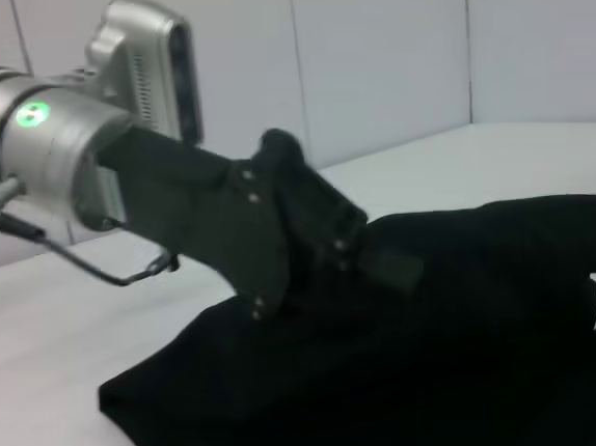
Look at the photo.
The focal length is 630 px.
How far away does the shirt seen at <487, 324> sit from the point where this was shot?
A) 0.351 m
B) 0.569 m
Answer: A)
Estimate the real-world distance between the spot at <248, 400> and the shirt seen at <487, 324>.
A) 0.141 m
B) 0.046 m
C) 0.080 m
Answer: A)
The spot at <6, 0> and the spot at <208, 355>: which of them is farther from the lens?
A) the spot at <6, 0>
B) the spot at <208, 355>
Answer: A)
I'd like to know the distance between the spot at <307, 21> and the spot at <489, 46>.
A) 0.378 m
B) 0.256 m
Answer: A)
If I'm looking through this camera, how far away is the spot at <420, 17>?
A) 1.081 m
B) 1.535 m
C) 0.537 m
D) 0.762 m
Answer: A)
